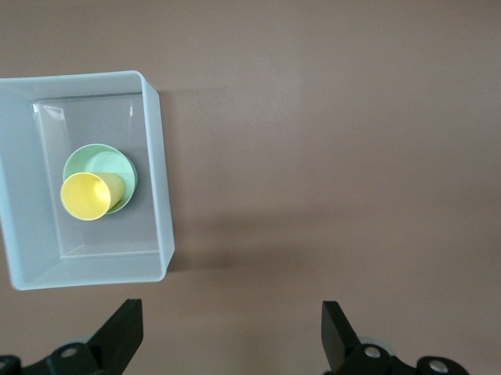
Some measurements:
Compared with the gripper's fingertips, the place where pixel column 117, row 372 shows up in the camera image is lower.
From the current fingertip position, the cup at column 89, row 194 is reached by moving 25.9 cm left, 2.6 cm up and 33.5 cm forward.
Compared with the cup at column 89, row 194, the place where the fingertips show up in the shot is lower.
